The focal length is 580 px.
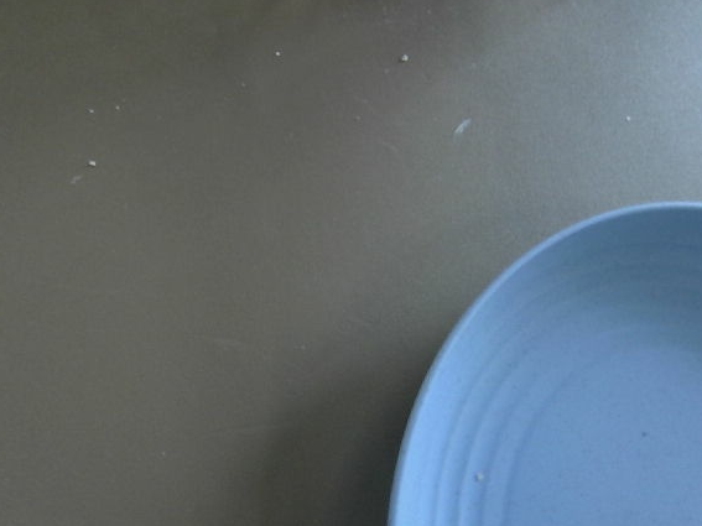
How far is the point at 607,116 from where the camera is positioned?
23.8cm

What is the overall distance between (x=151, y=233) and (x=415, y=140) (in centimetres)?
10.0

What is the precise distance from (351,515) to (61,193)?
5.38 inches

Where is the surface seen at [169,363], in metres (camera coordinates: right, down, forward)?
(-0.056, 0.031, 0.176)

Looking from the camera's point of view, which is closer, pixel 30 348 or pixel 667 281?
pixel 30 348

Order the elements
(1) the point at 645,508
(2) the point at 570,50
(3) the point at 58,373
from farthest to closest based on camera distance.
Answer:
(2) the point at 570,50, (1) the point at 645,508, (3) the point at 58,373

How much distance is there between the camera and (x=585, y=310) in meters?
0.204

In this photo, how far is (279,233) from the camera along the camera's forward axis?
19.5cm

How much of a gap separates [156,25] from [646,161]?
0.197 metres

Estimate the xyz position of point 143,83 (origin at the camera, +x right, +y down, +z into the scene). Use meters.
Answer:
(-0.072, -0.062, 0.199)

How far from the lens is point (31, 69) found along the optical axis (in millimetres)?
192

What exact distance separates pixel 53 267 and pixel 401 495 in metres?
0.124

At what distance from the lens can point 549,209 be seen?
0.221m

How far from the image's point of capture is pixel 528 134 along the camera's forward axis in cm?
22.8

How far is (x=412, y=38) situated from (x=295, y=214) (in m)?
0.089

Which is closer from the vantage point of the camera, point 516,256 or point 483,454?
point 483,454

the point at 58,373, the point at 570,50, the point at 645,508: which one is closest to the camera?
the point at 58,373

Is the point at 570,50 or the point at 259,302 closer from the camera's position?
the point at 259,302

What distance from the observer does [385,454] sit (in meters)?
0.184

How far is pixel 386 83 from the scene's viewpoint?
8.67 inches

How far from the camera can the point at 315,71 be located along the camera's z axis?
0.705ft

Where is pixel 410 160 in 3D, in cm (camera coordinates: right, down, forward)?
(2.2, -3.8, 21.4)

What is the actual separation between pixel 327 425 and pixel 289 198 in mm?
77
